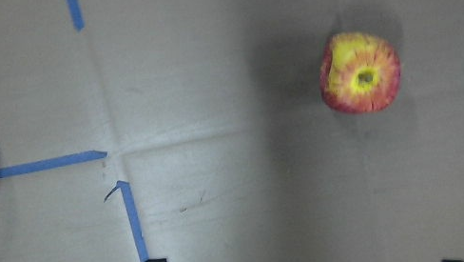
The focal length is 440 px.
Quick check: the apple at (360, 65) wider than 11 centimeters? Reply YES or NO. NO
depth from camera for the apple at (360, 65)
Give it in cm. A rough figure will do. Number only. 35
